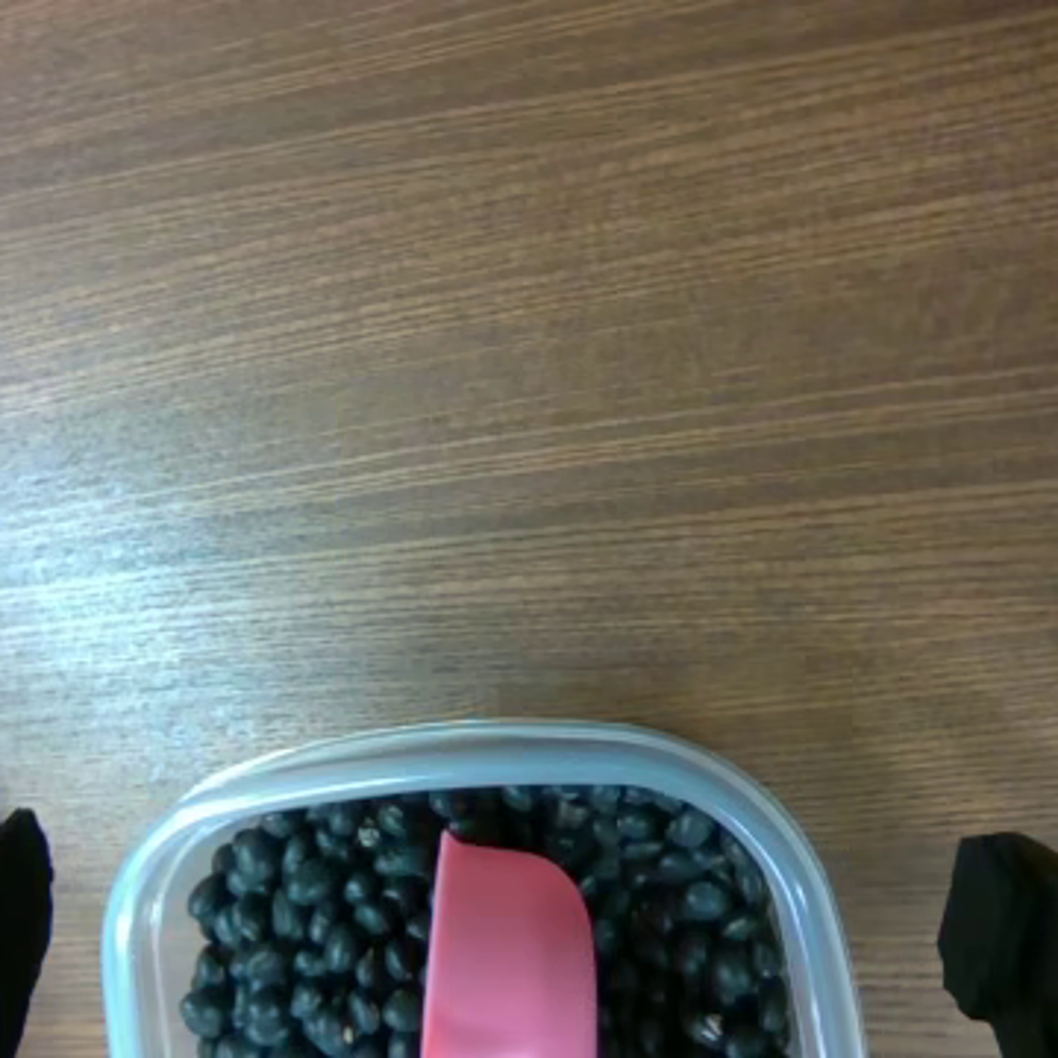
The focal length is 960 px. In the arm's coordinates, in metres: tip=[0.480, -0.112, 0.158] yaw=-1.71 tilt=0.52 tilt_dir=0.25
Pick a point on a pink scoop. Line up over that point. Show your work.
Pink scoop: at (512, 941)
Where the gripper would land: (622, 725)
Offset right in the picture: about -0.022 m
Offset up in the picture: about -0.044 m
Picture right, in the arm's axes = (cos(yaw), sin(yaw)) = (cos(-1.71), sin(-1.71)) = (-0.139, -0.990)
Picture up, in the arm's axes = (-sin(yaw), cos(yaw)) = (0.990, -0.139)
Move = offset right * picture right + offset up * picture up = -0.022 * (-0.139, -0.990) + (-0.044) * (0.990, -0.139) = (-0.041, 0.028) m
New position = tip + move = (0.480, -0.112) + (-0.041, 0.028) = (0.439, -0.084) m
Distance to move = sqrt((-0.041)^2 + 0.028^2) = 0.050 m
Lined up to begin with (within 0.02 m)? 0.050 >= 0.02, so no
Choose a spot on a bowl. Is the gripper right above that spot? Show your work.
Bowl: at (459, 753)
Where the gripper would land: (622, 725)
Offset right in the picture: about -0.033 m
Offset up in the picture: about -0.008 m
Picture right, in the arm's axes = (cos(yaw), sin(yaw)) = (cos(-1.71), sin(-1.71)) = (-0.139, -0.990)
Picture up, in the arm's axes = (-sin(yaw), cos(yaw)) = (0.990, -0.139)
Move = offset right * picture right + offset up * picture up = -0.033 * (-0.139, -0.990) + (-0.008) * (0.990, -0.139) = (-0.003, 0.034) m
New position = tip + move = (0.480, -0.112) + (-0.003, 0.034) = (0.477, -0.078) m
Distance to move = sqrt((-0.003)^2 + 0.034^2) = 0.034 m
Lined up (within 0.02 m)? 0.034 >= 0.02, so no
